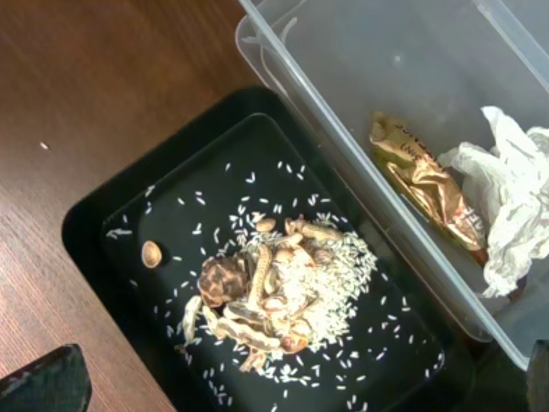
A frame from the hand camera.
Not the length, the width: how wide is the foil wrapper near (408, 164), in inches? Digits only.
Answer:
1.3
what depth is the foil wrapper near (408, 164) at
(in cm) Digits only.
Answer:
33.3
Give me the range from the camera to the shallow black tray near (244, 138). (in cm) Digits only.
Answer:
36.2
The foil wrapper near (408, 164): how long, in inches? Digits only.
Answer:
4.9
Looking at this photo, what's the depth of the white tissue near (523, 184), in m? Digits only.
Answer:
0.313
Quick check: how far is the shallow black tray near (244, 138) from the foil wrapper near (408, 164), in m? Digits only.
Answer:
0.131
